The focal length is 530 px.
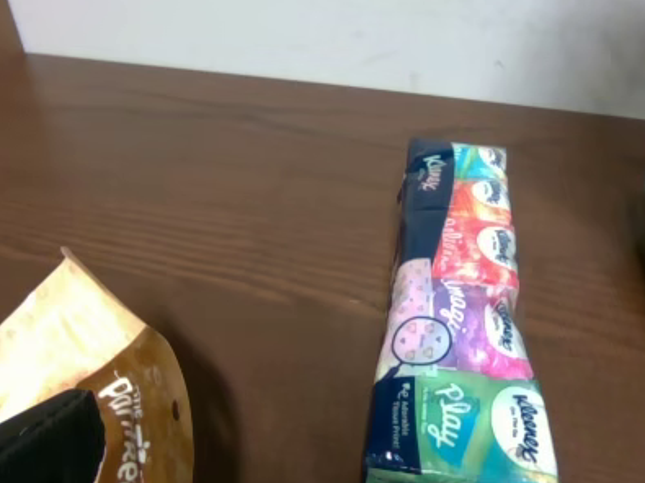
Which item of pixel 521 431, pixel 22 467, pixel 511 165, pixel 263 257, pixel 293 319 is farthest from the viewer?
pixel 511 165

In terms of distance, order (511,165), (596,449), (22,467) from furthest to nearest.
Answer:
(511,165)
(596,449)
(22,467)

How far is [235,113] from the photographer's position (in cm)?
56.1

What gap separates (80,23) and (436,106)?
44.4 cm

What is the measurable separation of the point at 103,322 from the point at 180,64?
20.59 inches

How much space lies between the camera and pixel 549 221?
1.347 feet

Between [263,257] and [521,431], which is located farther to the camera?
[263,257]

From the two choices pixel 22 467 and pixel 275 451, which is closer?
pixel 22 467

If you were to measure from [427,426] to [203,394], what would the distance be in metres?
0.133

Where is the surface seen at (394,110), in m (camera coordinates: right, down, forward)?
(0.078, -0.142, 0.568)

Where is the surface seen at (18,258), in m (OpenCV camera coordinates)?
(-0.209, 0.012, 0.377)

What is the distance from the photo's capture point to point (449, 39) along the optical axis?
0.561m

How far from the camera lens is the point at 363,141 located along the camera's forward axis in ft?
1.684

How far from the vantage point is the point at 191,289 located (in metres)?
0.352

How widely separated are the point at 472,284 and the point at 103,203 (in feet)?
0.997

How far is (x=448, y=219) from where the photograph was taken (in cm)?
30.3

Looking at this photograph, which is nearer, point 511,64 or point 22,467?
point 22,467

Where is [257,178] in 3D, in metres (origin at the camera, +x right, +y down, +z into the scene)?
(-0.055, -0.054, 0.458)

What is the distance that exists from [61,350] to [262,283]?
16.4cm

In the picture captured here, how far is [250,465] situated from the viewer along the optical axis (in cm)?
25.5

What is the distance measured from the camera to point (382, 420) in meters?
0.209

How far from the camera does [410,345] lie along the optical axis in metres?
0.233

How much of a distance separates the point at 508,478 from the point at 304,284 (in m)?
0.191
